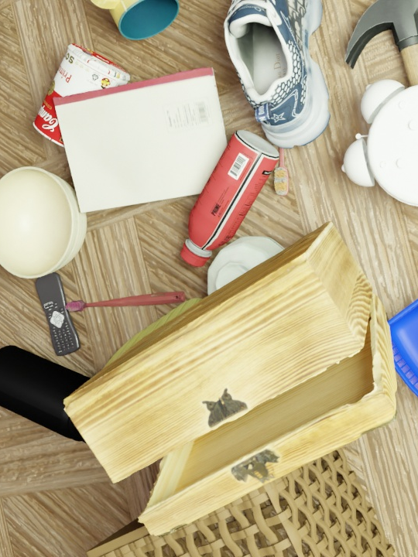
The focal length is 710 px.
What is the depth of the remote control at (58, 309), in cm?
102.8
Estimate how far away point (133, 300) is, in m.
0.967
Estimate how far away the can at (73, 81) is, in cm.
94.1
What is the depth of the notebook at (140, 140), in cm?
89.7
